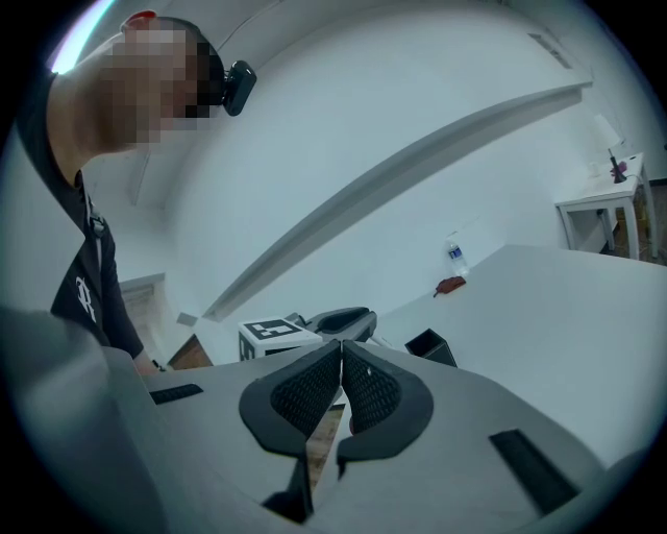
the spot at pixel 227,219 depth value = 901 mm
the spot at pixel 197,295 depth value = 1158 mm
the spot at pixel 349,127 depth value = 615 mm
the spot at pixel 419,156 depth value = 667 mm
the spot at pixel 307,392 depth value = 71 mm
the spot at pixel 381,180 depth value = 744 mm
